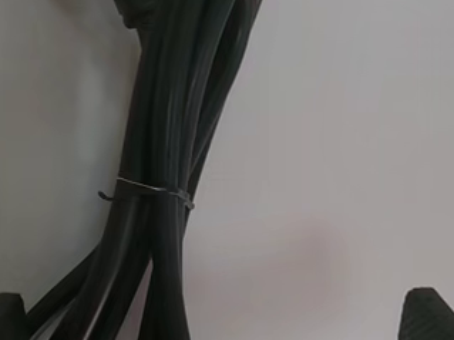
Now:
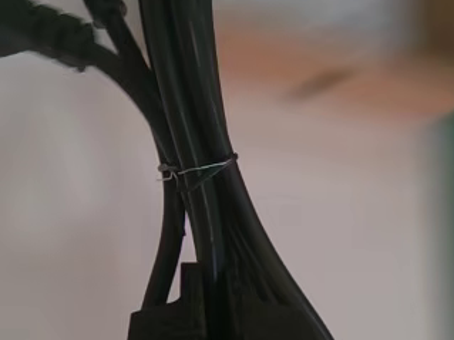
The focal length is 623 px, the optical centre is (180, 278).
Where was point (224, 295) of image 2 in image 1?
moved
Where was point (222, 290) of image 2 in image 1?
moved
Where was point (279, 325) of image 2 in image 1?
on the gripper
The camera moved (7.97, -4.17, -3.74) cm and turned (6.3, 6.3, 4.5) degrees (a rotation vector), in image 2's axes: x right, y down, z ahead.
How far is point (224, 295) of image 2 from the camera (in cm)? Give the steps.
Match in image 1: it moved, so can't triangulate
Depth by eye: about 14.0 cm
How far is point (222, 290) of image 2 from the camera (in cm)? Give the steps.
Match in image 1: it moved, so can't triangulate
Depth by eye: about 14.0 cm
